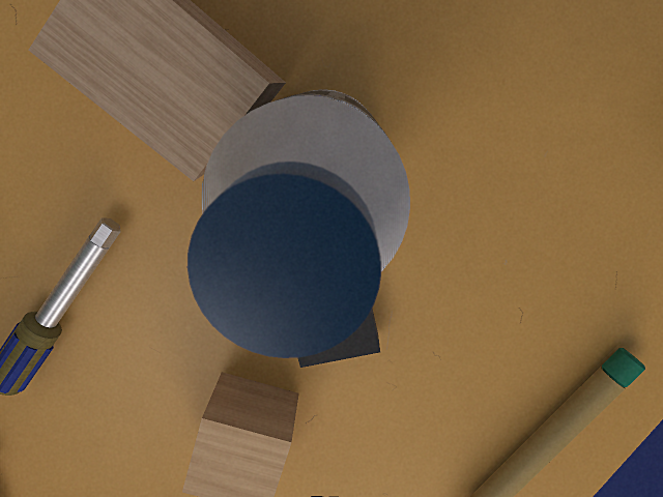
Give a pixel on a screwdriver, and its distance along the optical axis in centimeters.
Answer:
(46, 322), 24.7 centimeters

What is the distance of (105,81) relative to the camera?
18.0cm

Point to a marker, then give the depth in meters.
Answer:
(564, 426), 0.257 meters

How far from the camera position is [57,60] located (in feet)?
0.586

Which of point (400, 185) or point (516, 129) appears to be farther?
point (516, 129)

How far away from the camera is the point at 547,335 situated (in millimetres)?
258

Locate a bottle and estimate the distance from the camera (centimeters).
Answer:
(297, 224), 8.5 centimeters

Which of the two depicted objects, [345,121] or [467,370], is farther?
[467,370]

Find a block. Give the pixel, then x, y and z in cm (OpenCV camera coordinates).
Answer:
(157, 71), at (-5.5, -5.6, 17.9)

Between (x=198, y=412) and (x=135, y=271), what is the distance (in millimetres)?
76

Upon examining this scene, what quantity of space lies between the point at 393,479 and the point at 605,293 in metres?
0.136

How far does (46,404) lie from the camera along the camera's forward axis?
0.901 feet

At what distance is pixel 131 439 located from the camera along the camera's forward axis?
27.9 centimetres

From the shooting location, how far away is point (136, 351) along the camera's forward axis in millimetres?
265

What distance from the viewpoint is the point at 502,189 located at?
0.784 ft

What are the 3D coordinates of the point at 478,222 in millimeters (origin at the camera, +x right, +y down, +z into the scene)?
(63, -11, 243)

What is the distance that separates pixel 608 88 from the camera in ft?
0.742

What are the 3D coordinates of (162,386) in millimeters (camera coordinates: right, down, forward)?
(-81, 66, 270)

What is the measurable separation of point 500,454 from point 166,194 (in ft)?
0.660

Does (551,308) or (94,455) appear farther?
(94,455)

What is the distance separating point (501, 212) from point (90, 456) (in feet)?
0.760
